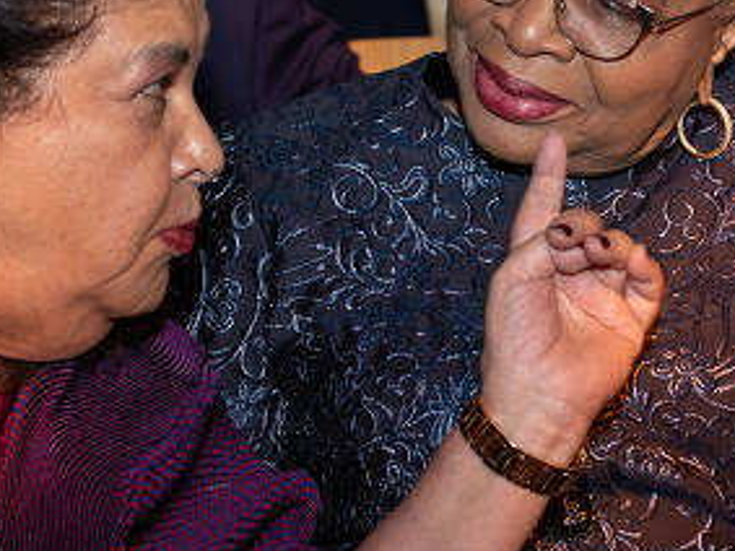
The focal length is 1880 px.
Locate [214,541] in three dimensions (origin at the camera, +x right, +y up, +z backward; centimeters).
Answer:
(-14, -24, -177)

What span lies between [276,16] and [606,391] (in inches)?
48.4

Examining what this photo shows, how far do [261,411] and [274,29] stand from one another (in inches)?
35.7

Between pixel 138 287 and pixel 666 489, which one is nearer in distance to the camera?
pixel 138 287

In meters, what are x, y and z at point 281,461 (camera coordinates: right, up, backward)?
(-0.09, -0.20, -2.09)

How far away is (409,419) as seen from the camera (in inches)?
79.0

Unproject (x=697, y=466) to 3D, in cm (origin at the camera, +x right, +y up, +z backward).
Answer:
(35, -20, -198)

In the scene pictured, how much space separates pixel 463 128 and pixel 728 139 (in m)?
0.30

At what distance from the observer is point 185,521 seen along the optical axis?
5.82 feet

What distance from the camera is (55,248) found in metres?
1.58

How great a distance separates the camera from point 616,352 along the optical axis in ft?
5.83

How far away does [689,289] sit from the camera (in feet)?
6.66

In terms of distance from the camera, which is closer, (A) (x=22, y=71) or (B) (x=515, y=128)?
(A) (x=22, y=71)

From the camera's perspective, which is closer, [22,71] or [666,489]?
[22,71]

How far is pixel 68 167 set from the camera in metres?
1.55

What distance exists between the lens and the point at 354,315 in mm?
2042

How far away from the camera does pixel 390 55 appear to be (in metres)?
2.88

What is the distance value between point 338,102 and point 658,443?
530 mm

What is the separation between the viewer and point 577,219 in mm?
1772

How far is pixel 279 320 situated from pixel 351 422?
0.45 ft

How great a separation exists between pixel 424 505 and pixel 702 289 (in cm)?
45
